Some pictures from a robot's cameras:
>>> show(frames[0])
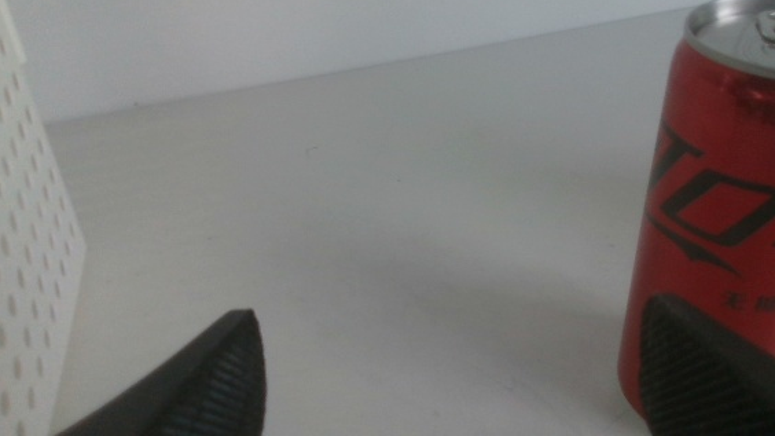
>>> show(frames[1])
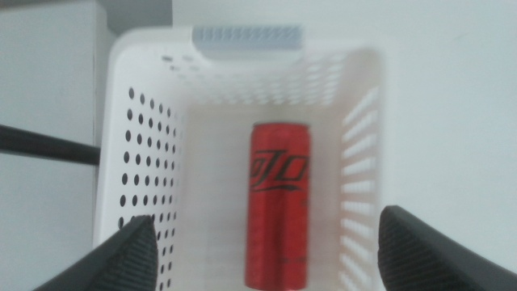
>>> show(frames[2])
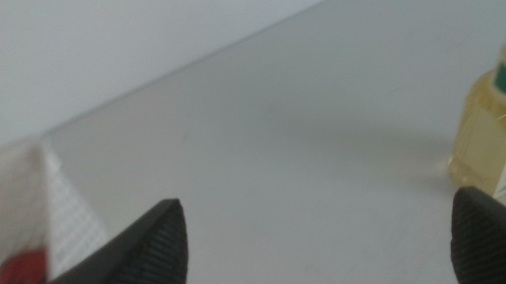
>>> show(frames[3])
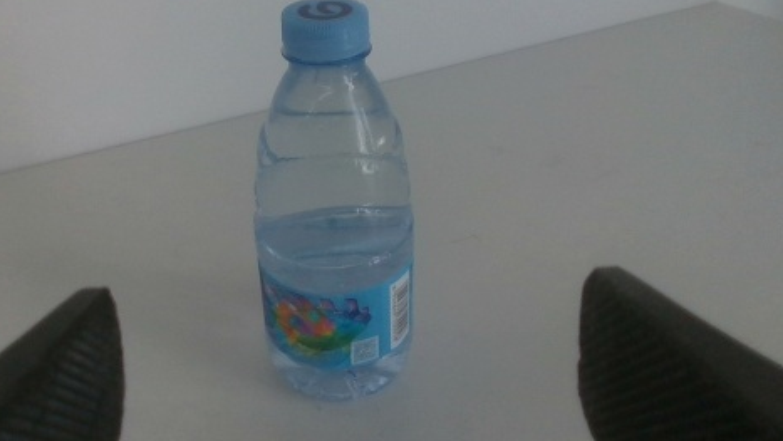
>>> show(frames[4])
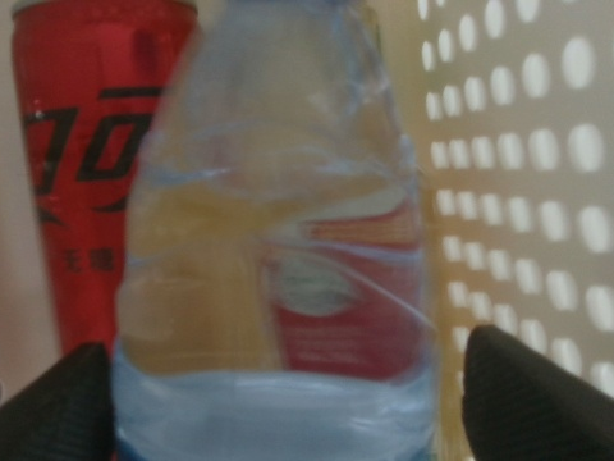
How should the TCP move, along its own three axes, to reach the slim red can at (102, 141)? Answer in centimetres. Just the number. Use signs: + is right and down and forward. (-4.8, -3.9, 4.7)
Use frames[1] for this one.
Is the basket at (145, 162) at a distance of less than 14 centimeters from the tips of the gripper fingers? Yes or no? no
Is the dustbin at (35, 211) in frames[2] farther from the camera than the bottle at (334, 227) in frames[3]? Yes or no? yes
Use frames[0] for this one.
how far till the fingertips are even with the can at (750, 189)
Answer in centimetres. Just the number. 4.9
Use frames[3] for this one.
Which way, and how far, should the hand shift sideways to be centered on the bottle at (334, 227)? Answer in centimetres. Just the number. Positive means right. -0.2
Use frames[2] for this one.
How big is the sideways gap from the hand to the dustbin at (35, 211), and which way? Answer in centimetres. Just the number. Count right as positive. -28.3
